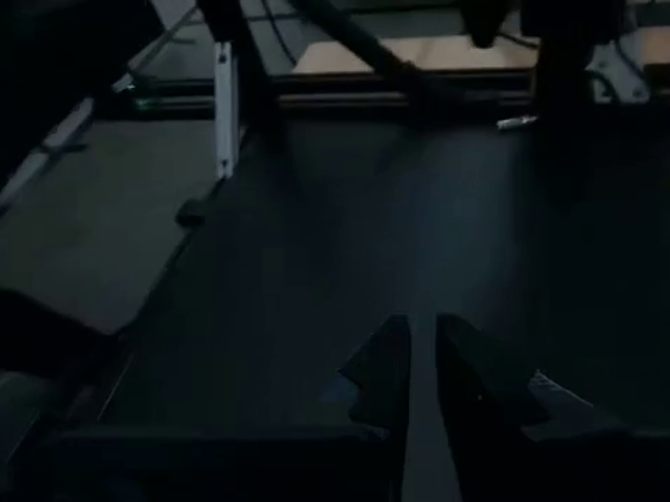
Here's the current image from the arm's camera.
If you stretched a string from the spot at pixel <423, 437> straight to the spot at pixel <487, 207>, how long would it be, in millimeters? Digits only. 223
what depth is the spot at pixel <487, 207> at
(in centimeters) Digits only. 42.5
